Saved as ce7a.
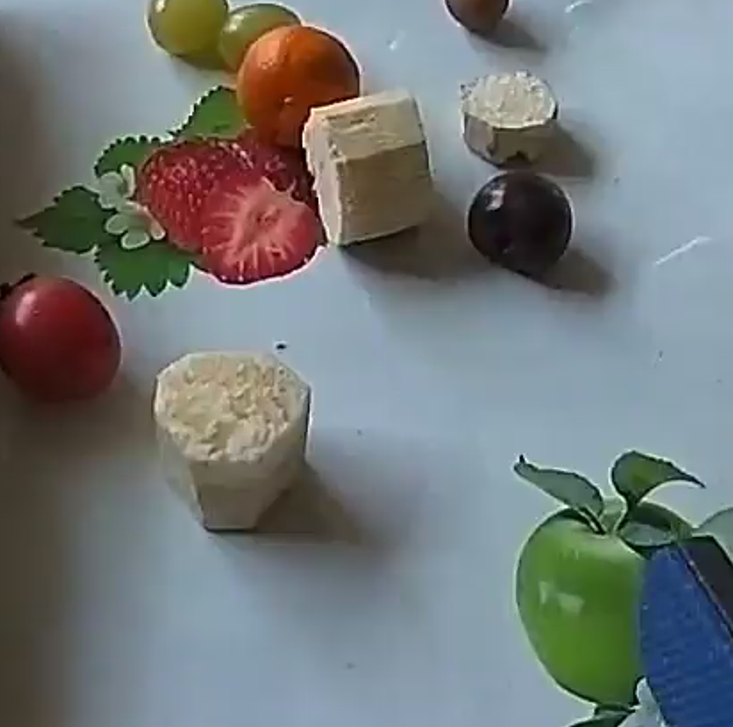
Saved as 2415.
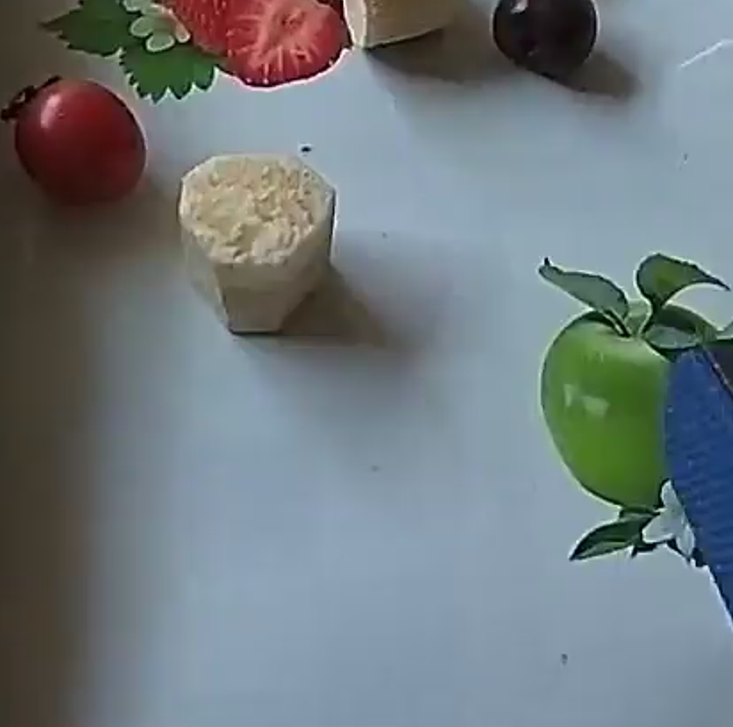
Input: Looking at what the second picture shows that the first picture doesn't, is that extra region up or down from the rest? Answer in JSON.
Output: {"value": "down"}
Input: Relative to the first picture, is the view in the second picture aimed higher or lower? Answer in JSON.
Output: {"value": "lower"}
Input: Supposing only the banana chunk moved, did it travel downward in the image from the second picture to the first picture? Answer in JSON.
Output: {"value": "yes"}
